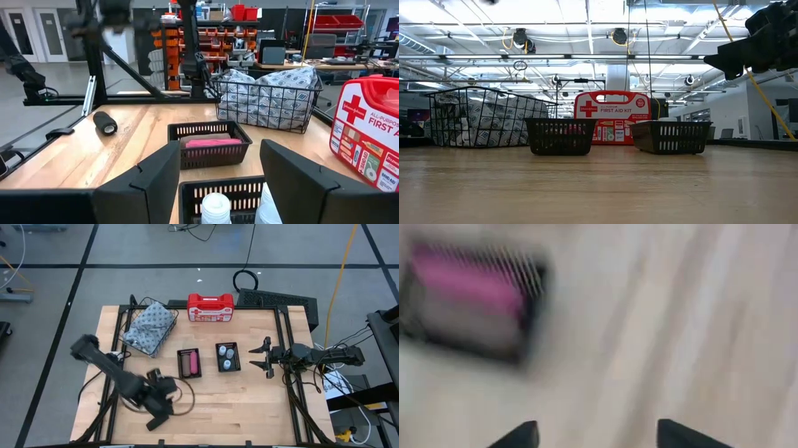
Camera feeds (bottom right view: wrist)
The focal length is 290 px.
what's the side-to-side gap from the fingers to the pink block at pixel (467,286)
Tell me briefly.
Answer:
0.118 m left, approximately.
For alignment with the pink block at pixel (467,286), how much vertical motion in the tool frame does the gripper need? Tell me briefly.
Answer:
Should be 0.043 m up.
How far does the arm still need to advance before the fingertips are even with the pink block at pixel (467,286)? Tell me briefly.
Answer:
Still 0.211 m.
